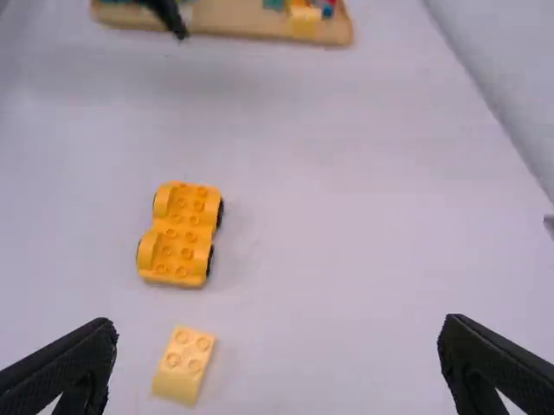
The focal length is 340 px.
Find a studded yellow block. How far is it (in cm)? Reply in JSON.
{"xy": [177, 379], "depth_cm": 23.7}
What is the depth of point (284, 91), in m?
0.429
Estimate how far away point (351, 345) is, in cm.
28.7
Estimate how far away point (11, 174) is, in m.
0.316
